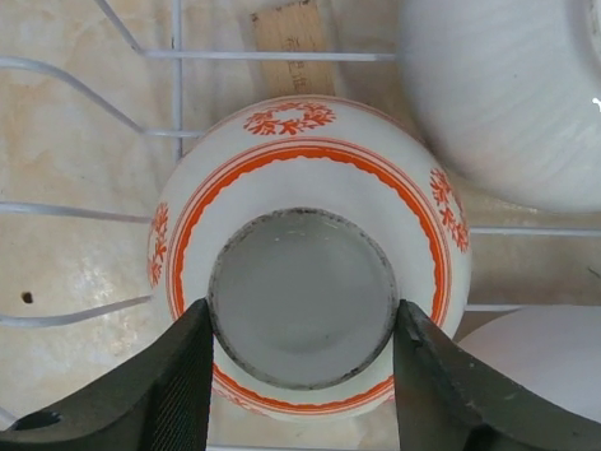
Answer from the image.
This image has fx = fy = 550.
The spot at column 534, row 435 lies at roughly 6.3 cm from the camera.
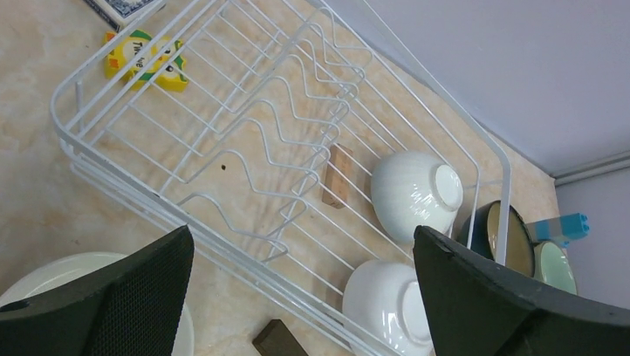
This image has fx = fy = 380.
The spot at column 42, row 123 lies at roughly 28.4 cm from the camera.
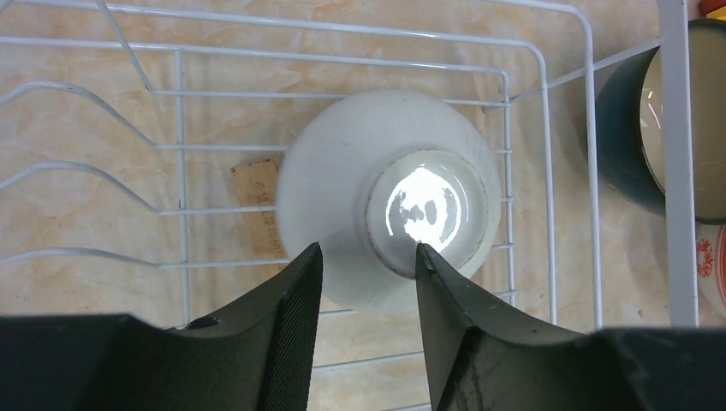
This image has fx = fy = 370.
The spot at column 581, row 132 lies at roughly 27.7 cm from the camera.
